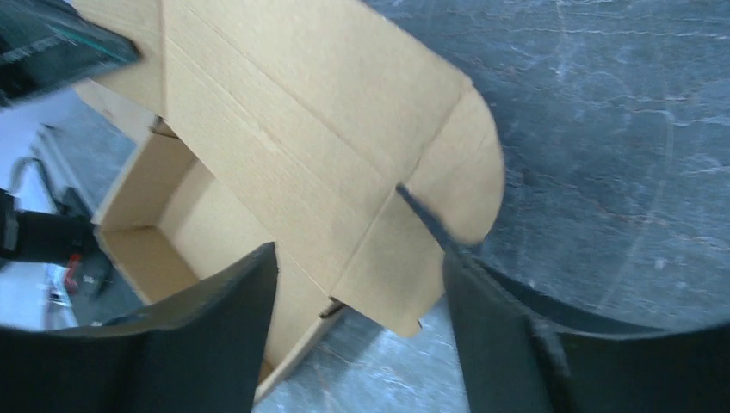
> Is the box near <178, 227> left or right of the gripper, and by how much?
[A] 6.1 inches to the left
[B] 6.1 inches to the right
[A]
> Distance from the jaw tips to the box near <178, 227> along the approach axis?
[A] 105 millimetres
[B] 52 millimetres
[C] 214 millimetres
[A]
